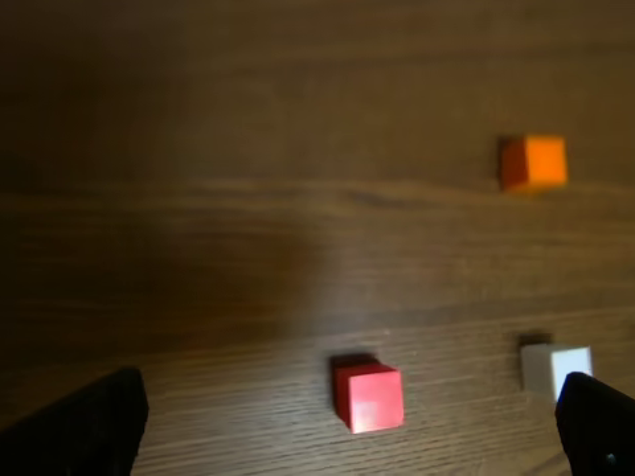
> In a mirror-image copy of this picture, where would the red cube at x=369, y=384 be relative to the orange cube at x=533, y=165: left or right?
Right
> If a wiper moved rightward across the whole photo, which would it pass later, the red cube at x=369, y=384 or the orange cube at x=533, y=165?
The orange cube
